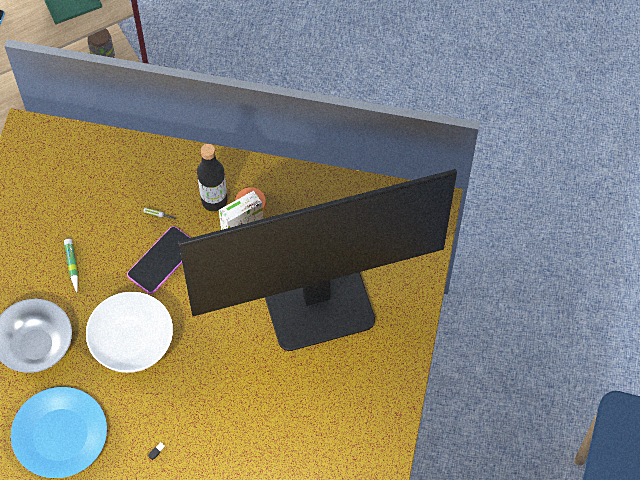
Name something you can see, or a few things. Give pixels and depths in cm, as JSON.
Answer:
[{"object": "phone", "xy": [158, 261], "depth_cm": 338.2}, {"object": "plate", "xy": [58, 432], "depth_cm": 320.7}]

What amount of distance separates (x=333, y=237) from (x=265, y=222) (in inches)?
7.77

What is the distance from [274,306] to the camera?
3.332 meters

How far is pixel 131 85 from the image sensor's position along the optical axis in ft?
11.547

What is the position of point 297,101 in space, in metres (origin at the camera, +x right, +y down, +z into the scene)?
(-0.051, -0.315, 3.432)

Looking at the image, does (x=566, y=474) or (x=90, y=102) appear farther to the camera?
(x=566, y=474)

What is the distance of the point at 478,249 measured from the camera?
4247 mm

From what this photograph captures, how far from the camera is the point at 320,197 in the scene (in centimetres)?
346.4

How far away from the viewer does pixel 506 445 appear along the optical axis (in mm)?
3991

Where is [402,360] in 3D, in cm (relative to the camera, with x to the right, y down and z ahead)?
(18.0, 26.2, 328.6)

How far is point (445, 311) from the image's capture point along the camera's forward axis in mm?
4163

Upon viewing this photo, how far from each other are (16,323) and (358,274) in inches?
29.93

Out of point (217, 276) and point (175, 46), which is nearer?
point (217, 276)

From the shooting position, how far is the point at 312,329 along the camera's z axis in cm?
330.7

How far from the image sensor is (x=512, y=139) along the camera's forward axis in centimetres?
440.6

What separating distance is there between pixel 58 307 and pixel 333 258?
0.625 meters

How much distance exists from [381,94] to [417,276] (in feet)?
3.980

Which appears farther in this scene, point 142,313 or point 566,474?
point 566,474
